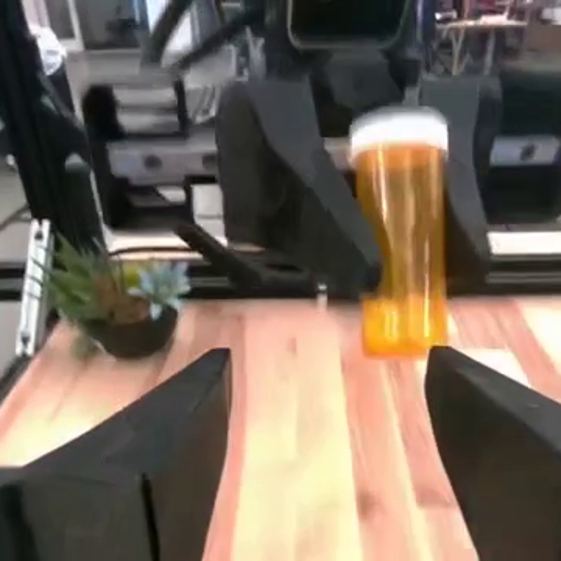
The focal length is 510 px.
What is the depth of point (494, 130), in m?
0.171
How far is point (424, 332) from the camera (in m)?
0.129
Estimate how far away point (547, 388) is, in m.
0.467
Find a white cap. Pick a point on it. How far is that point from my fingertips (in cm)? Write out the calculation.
Where the fingertips would meet: at (334, 369), depth ≈ 10.9 cm
White cap: at (393, 125), depth ≈ 13.1 cm
Forward = object depth − fingertip depth = 13.1 − 10.9 = 2.2 cm
Right of the fingertips ≈ 1.8 cm
Down from the fingertips ≈ -5.9 cm
Distance = √(forward² + right² + down²) = √(2.2² + 1.8² + (-5.9)²) = 6.5 cm
